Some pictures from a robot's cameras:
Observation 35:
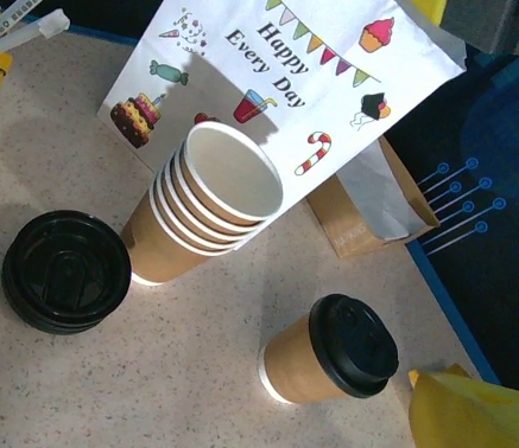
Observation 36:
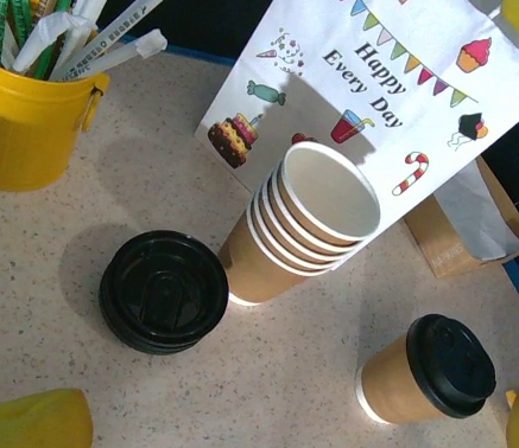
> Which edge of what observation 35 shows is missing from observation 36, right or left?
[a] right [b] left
[a] right
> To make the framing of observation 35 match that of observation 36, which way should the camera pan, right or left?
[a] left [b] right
[a] left
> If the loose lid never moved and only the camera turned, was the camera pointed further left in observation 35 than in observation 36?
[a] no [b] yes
[a] no
